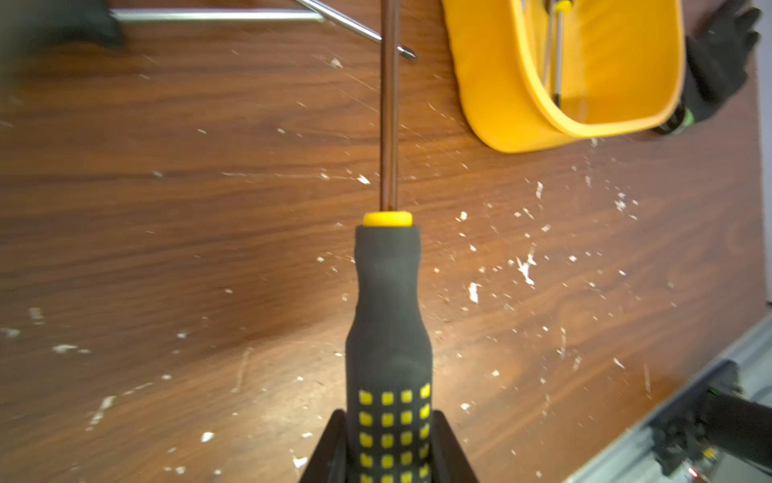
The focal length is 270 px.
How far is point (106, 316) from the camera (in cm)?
12.8
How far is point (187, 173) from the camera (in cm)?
14.0
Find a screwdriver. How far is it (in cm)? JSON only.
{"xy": [387, 343], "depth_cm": 6.1}
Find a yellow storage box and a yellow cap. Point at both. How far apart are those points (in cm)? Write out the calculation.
Yellow storage box: pixel (623, 44), depth: about 21.9 cm
Yellow cap: pixel (400, 220), depth: about 6.6 cm
Gap across the image: about 24.4 cm
Depth gap = 21.9 - 6.6 = 15.3 cm
Total distance = sqrt(gap across the image^2 + depth gap^2) = sqrt(24.4^2 + 15.3^2) = 28.8 cm
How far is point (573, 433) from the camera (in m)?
0.26
